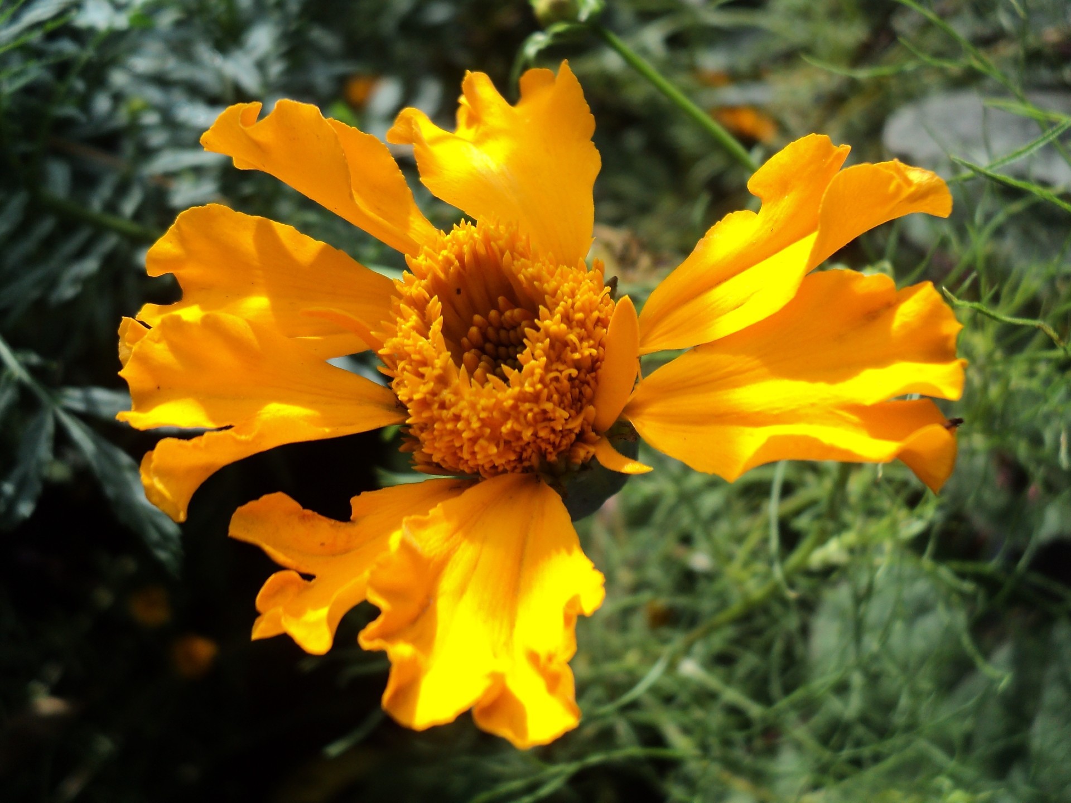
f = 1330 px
(1) For a two-finger grasp, how wide is the flower disc floret?
Solution: About 0.6 inches, judging by the image.
(2) What is the real-world size of the yellow petal near (807, 380) at its longest?
Solution: I make the yellow petal near (807, 380) about 0.8 inches.
(3) How far is the green leaf near (128, 492) to the flower disc floret near (497, 353)?
Solution: About 1.3 inches.
(4) From this vantage point, how far off is the green leaf near (128, 492)?
Solution: Estimated at 4.1 inches.
